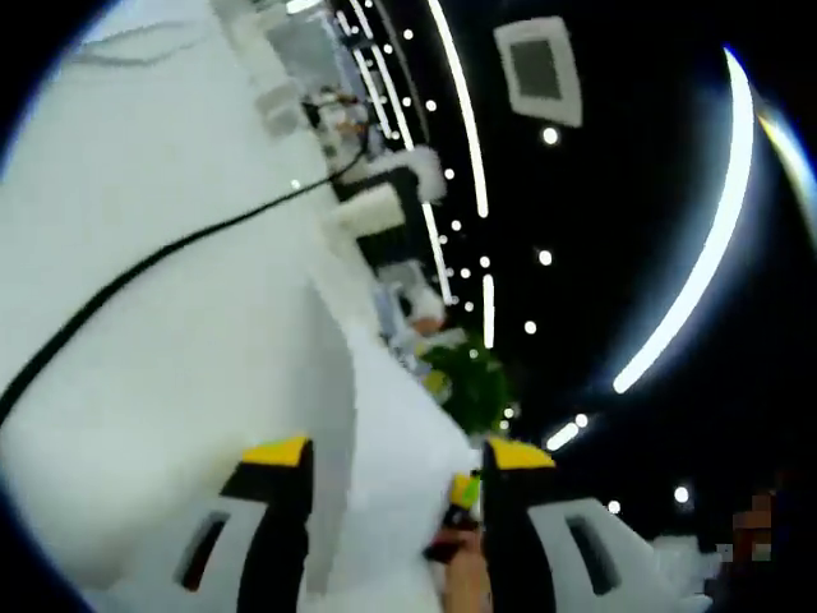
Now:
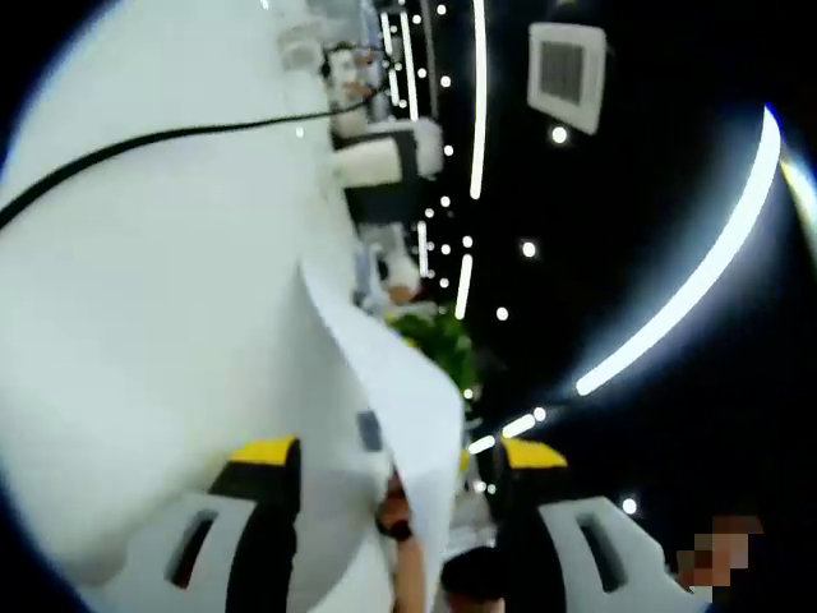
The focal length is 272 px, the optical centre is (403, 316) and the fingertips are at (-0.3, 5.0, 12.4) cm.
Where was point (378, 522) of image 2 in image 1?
[425, 550]
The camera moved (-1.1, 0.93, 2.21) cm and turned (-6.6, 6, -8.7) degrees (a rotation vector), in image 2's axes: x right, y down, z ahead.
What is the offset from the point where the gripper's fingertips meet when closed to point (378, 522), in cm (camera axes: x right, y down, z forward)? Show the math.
Same point in image 1: (425, 550)
Lens distortion: too large to triangulate
Estimated depth ≈ 27.8 cm
Right of the camera ≈ -3.2 cm
Down from the camera ≈ 26.8 cm
Offset = (right, down, depth) - fingertips = (-3.2, 26.8, 27.8) - (-0.3, 5.0, 12.4) = (-2.9, 21.8, 15.4) cm
Between the fingers? no
